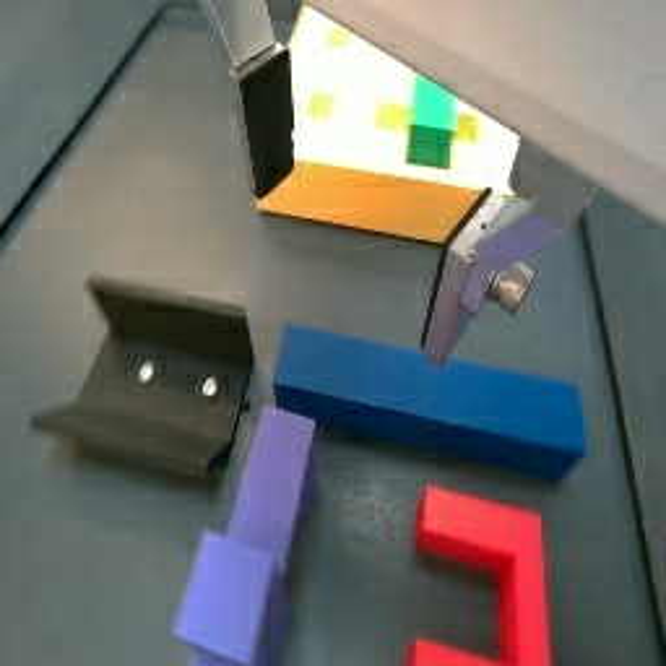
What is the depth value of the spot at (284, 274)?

I'd say 35.9 cm.

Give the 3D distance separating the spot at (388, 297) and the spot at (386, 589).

It comes to 17.3 cm.

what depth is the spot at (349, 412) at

Estimated at 27.3 cm.

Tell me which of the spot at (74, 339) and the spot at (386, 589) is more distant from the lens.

I think the spot at (74, 339).

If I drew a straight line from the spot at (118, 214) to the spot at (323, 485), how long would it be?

I'd say 28.3 cm.

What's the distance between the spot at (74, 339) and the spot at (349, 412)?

Looks like 23.0 cm.

